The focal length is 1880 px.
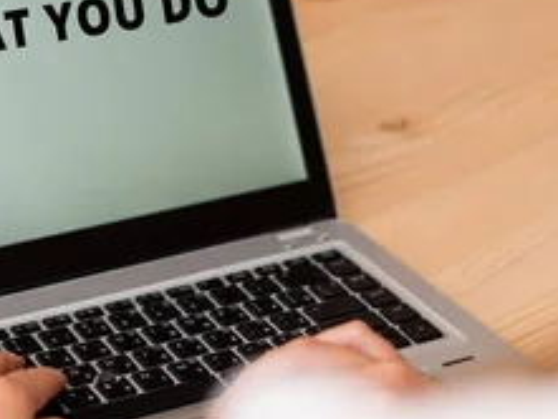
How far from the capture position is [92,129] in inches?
43.6

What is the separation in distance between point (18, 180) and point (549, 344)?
12.4 inches

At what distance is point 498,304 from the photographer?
1095 millimetres

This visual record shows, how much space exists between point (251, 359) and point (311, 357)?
7cm

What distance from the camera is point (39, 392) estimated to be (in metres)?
0.93

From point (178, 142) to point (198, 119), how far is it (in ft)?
0.06

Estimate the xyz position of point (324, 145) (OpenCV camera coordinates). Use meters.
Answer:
(0.03, -0.04, 1.24)

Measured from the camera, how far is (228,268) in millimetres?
1088

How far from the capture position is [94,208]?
1099 mm

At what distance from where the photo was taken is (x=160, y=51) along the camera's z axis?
1.13 meters

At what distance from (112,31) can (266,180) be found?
0.13 metres

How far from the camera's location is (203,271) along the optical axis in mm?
1085

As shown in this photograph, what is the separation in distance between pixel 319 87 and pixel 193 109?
0.80ft

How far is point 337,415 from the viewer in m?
0.52

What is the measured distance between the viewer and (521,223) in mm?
1185

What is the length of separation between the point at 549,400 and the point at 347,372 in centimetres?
44

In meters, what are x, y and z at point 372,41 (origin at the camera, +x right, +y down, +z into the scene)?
(0.07, -0.13, 1.44)

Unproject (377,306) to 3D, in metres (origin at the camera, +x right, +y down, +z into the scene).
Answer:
(0.05, 0.05, 1.05)
